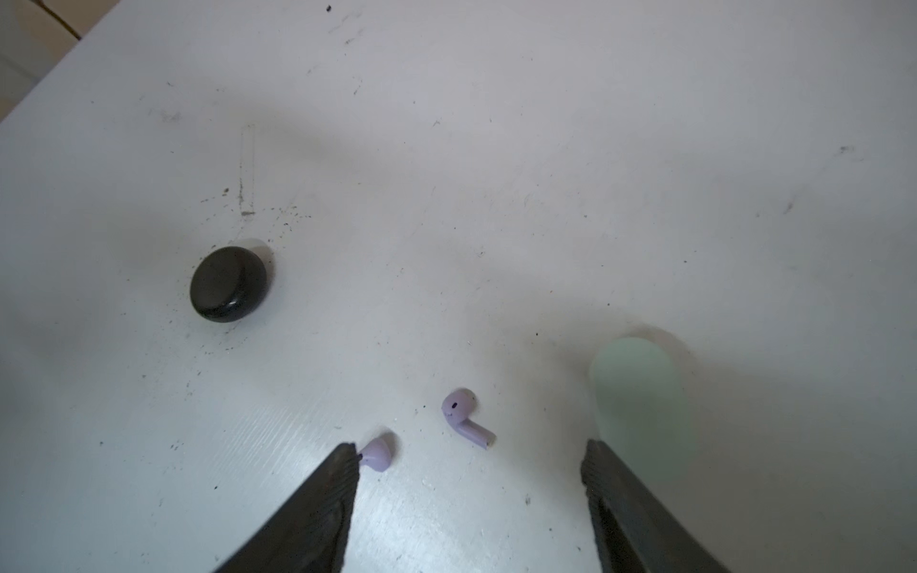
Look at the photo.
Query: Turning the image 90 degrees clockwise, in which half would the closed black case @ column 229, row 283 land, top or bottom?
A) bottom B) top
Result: B
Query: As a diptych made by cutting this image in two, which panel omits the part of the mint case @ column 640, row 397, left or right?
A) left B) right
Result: A
